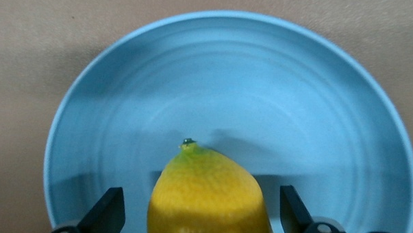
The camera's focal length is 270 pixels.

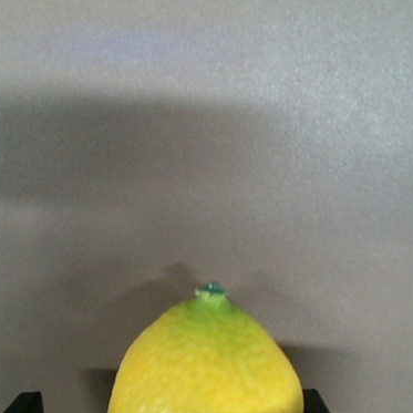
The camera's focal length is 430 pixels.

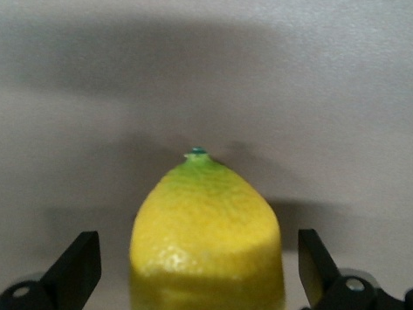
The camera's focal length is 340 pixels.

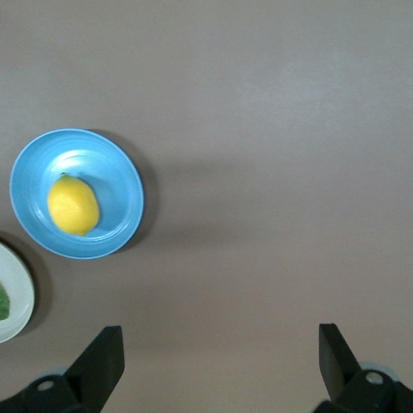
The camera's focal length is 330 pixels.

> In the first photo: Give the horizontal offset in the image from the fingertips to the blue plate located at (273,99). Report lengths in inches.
right 1.6 inches
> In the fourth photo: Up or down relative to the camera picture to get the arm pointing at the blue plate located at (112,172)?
up
